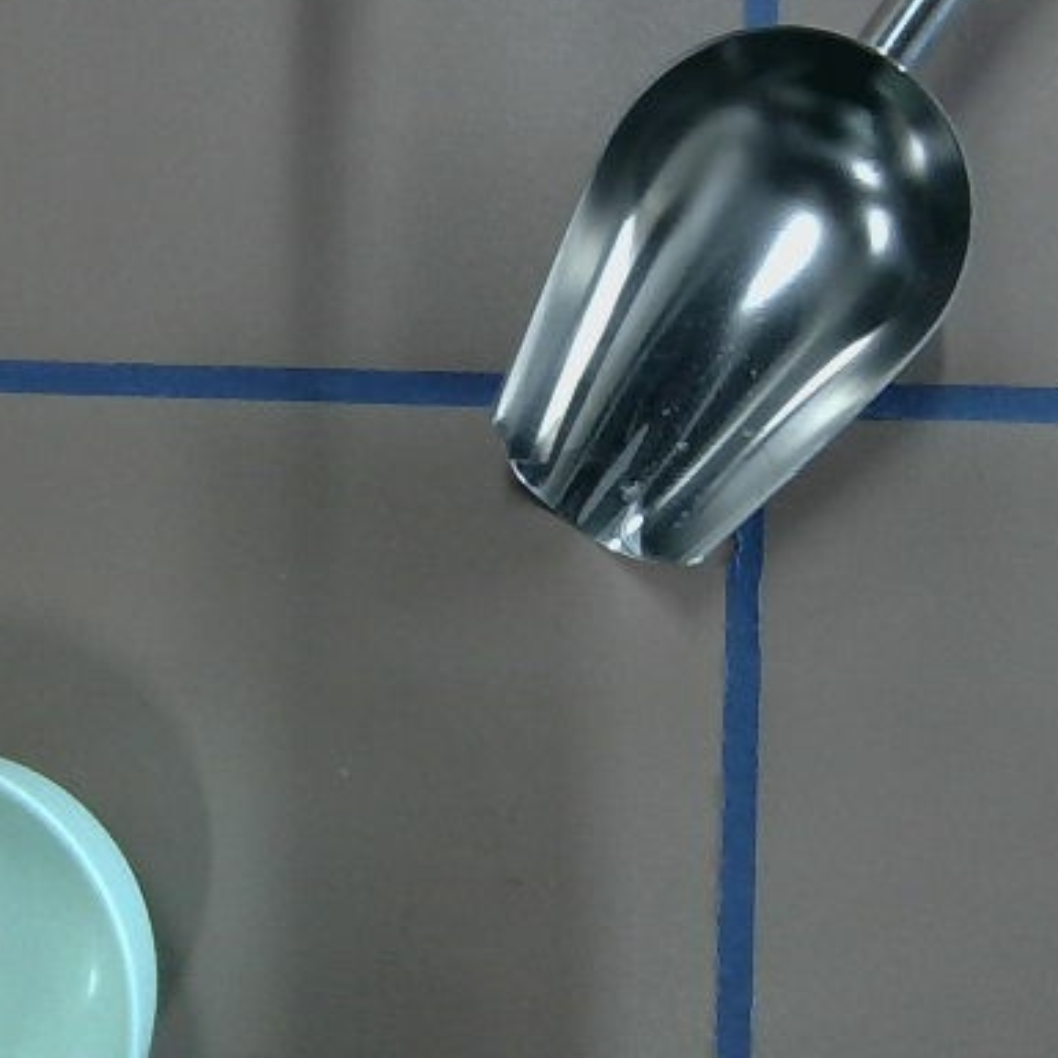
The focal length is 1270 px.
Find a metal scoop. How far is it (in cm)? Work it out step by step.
Position in the image: (759, 259)
Opposite edges: (688, 58), (968, 192)
Apparent size = √((968 - 688)² + (192 - 58)²) = 310 px
True size ≈ 7.9 cm
Depth = focal length · true size / apparent size = 1270 · 7.9 / 310 = 32.4 cm
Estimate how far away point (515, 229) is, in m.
0.375
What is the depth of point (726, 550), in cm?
36.2
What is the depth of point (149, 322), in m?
0.384
